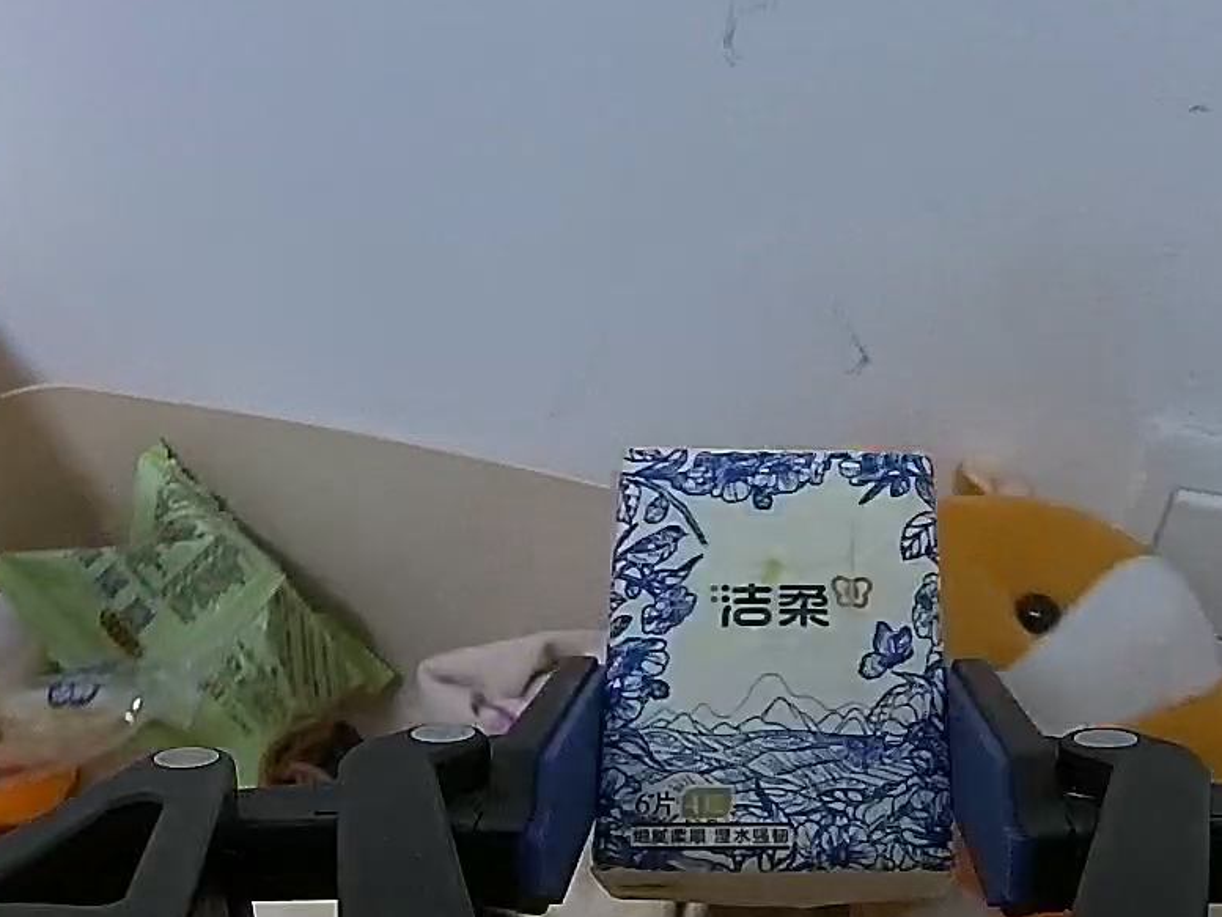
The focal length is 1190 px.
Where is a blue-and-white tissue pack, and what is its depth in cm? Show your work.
Pixel: (772, 664)
Edge pixels: (606, 676), (944, 676)
Size in pixels = 944 - 606 = 338 px
Physical size ≈ 3.6 cm
Depth = focal length · physical size / size in pixels = 1190 · 3.6 / 338 = 12.7 cm
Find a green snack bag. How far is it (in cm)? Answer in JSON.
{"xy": [197, 593], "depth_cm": 32.1}
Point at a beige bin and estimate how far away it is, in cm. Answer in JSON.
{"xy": [450, 551], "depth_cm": 37.2}
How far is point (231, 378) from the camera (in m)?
0.365
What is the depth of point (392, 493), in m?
0.368
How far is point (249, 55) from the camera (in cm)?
30.8
